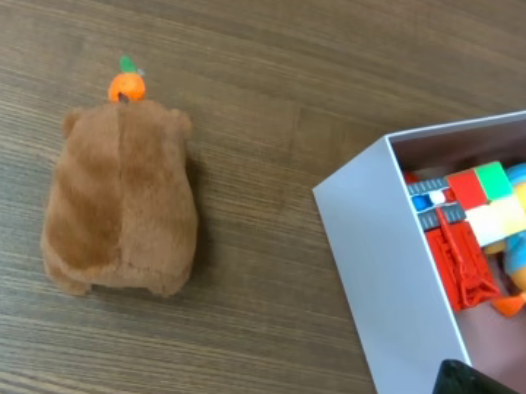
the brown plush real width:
6.8 centimetres
